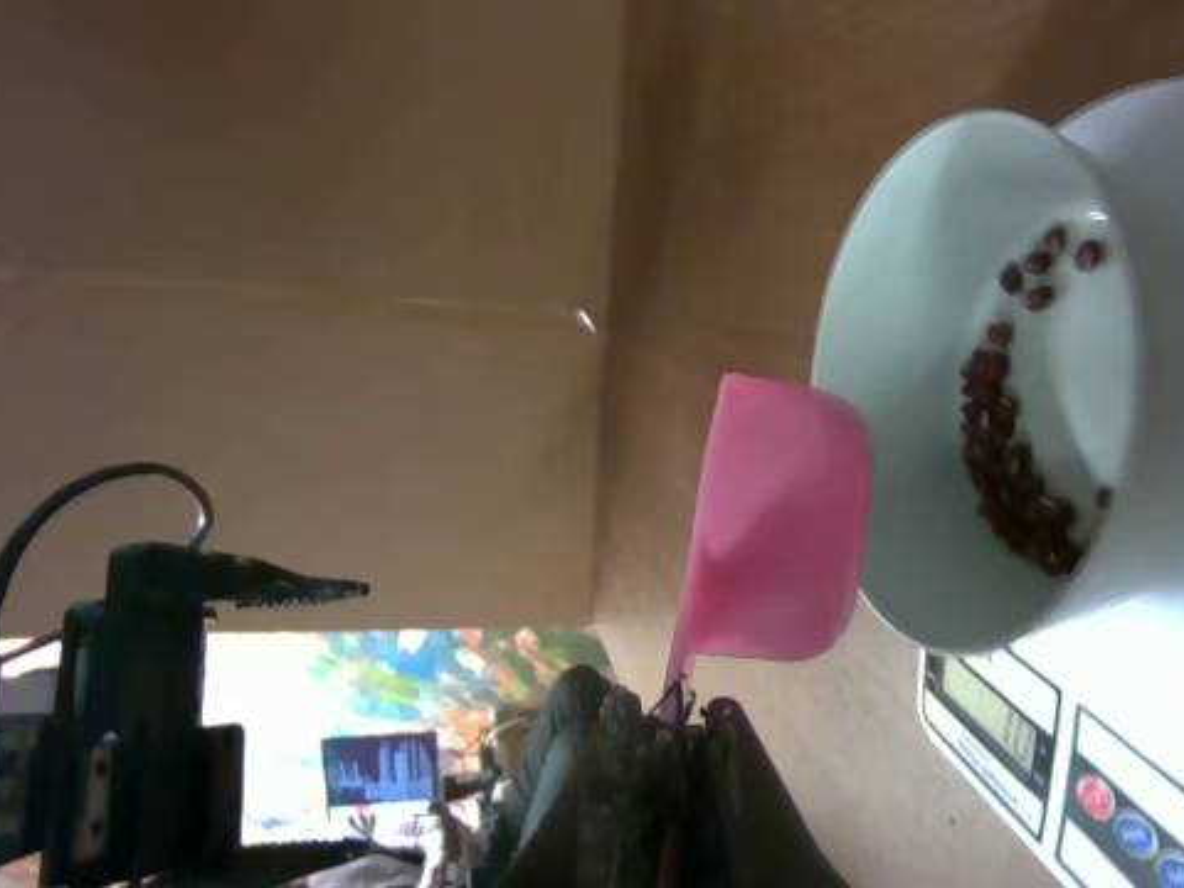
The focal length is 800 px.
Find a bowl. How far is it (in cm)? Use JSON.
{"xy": [1135, 378], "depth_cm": 12.9}
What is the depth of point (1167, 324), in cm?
13.4
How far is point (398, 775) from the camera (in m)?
2.470
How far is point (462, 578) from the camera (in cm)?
100.6
